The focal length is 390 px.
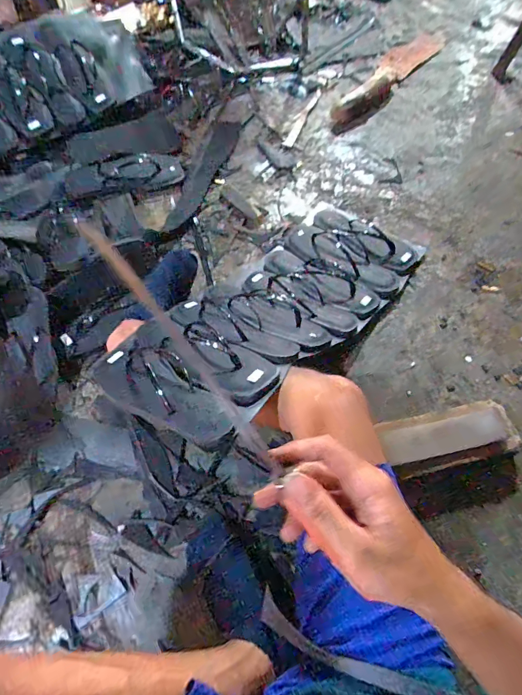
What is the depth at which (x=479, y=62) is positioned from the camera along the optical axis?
1.268 metres

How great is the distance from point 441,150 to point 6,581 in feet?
4.226

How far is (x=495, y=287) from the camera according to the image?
822mm

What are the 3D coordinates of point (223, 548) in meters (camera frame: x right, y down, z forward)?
(-0.053, 0.285, 0.560)

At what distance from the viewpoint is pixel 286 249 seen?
2.841ft

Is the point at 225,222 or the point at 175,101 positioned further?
the point at 175,101

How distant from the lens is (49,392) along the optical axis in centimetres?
68.8

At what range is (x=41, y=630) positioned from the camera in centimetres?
53.9

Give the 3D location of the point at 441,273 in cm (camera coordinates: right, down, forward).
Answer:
(39.0, -15.9, 85.3)

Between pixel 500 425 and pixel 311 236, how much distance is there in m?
0.523

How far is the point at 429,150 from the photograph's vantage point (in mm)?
1033

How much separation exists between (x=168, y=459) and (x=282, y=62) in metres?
1.202

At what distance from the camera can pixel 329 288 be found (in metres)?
0.775

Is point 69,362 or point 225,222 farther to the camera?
point 225,222

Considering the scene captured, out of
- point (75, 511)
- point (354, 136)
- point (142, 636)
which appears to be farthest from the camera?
point (354, 136)

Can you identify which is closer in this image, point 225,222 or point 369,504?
point 369,504

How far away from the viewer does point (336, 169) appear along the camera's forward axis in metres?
1.002

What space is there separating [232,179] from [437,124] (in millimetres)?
608

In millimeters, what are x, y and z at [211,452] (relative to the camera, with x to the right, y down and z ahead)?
(-80, 168, 632)

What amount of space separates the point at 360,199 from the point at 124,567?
0.896 m

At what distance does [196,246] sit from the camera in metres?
0.872

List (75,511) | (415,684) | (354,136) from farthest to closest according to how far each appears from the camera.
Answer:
(354,136) > (75,511) > (415,684)

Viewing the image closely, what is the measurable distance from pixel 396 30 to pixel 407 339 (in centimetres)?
121.6
